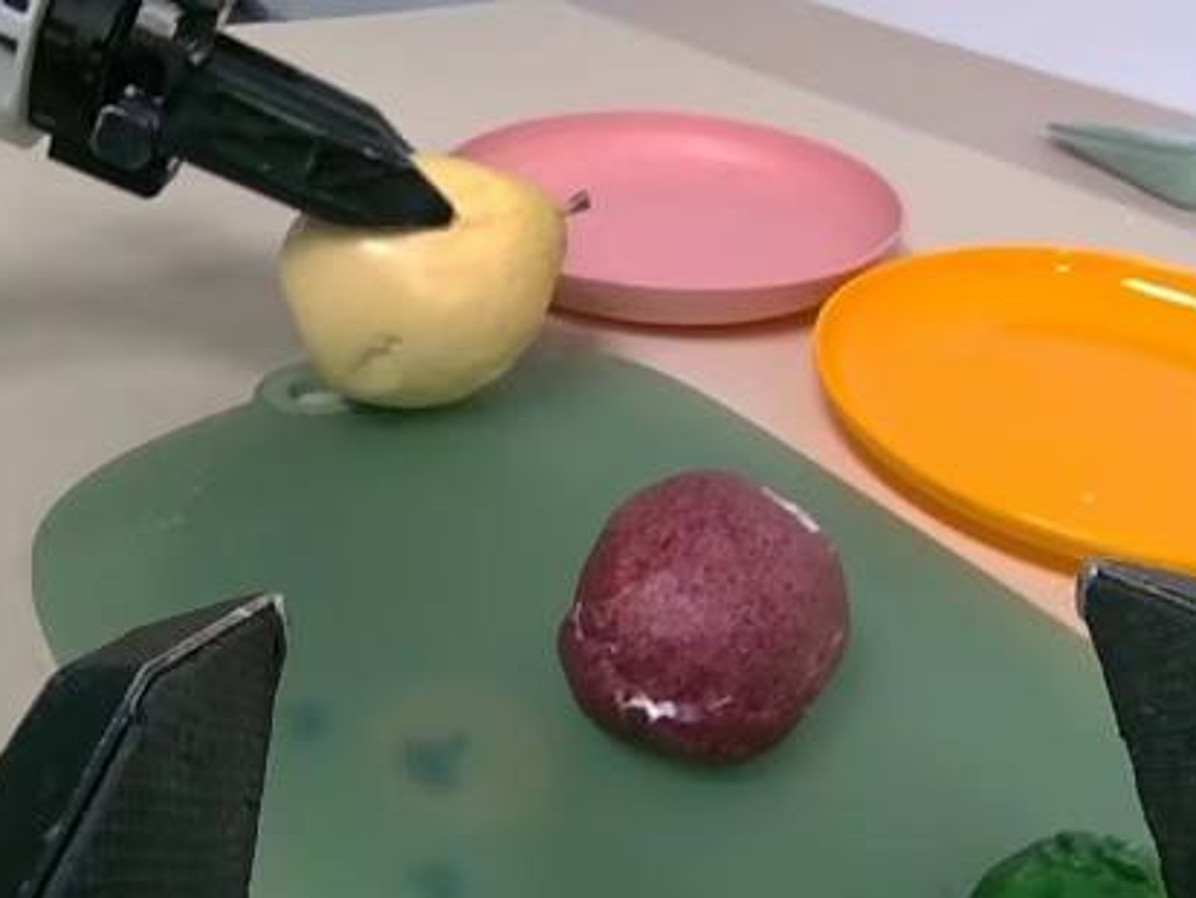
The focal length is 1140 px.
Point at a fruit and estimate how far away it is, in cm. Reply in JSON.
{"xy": [409, 317], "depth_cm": 30.3}
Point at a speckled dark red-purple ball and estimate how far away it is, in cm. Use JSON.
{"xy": [708, 627], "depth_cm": 21.7}
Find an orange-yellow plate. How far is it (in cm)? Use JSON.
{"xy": [1093, 404], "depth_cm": 37.6}
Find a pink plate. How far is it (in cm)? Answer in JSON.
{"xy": [725, 221], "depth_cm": 47.6}
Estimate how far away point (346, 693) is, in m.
0.259
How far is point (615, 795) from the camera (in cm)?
24.0
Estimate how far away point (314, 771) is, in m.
0.241
